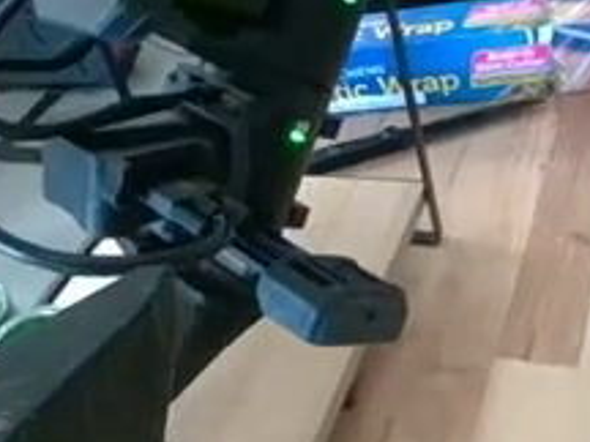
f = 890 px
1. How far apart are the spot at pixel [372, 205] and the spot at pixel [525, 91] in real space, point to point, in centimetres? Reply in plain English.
The spot at pixel [372, 205] and the spot at pixel [525, 91] are 19.2 centimetres apart.
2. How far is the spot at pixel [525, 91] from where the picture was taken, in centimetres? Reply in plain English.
Measured from the camera, the spot at pixel [525, 91] is 64.5 centimetres away.
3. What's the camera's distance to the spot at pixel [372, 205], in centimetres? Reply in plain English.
From the viewpoint of this photo, the spot at pixel [372, 205] is 52.8 centimetres away.
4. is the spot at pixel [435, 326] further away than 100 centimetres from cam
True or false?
False
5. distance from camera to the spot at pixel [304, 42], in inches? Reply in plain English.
The estimated depth of the spot at pixel [304, 42] from the camera is 13.2 inches.
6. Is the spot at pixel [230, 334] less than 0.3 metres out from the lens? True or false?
False
